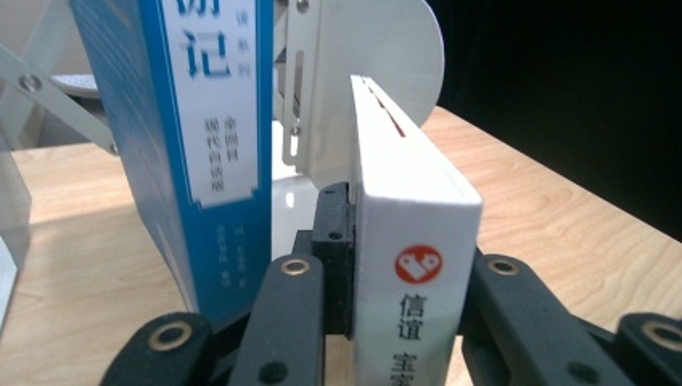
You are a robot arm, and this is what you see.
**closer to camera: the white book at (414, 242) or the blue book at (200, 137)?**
The white book is closer to the camera.

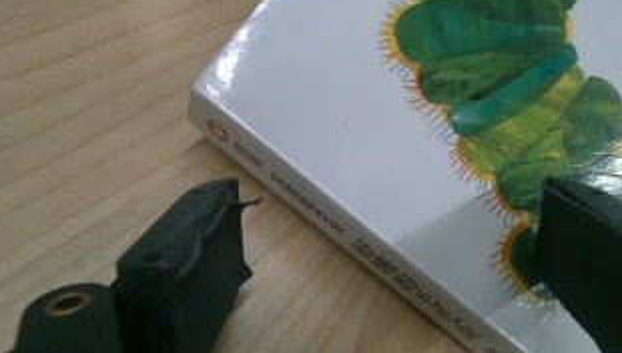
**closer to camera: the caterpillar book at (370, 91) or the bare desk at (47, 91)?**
The caterpillar book is closer to the camera.

